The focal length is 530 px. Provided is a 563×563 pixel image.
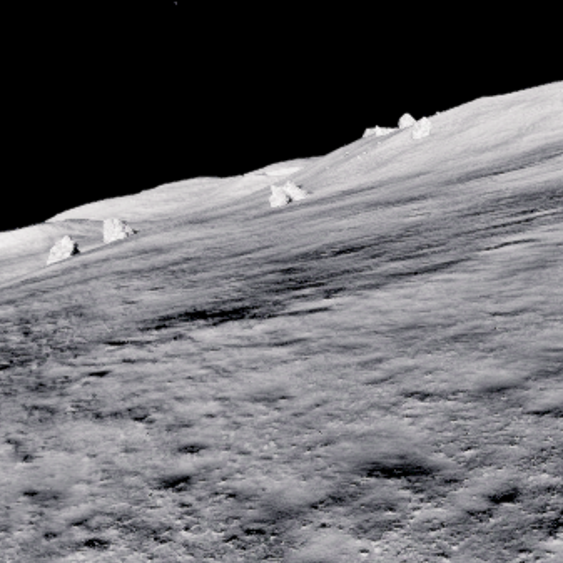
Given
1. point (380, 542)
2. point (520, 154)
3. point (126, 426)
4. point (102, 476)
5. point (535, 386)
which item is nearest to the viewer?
point (380, 542)

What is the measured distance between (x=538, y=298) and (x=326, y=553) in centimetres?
880

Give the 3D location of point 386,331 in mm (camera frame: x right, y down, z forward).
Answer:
(2542, 1130, 13087)

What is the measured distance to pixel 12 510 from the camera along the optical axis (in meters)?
9.19

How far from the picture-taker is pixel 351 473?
7.64m

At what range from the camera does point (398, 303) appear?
15244 millimetres

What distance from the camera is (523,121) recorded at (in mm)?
72487

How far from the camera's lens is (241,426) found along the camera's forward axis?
394 inches

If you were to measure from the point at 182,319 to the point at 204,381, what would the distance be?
790 centimetres

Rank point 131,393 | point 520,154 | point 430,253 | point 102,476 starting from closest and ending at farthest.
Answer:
point 102,476
point 131,393
point 430,253
point 520,154

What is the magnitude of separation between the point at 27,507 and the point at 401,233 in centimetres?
2269

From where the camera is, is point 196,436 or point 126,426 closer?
point 196,436

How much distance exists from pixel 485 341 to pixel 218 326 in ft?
31.0

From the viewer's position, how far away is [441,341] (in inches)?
453

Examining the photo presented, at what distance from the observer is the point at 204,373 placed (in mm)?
13550

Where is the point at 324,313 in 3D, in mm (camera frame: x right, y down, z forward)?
(1310, 858, 16223)

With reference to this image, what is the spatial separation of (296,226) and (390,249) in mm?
22653

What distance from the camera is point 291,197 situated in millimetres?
76509

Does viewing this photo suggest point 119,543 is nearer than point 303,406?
Yes

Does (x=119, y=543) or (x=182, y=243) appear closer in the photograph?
(x=119, y=543)

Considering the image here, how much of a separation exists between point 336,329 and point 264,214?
55.1m

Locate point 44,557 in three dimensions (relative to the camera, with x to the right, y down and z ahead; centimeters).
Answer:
(-311, 356, 767)

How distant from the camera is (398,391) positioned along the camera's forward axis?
9721 mm
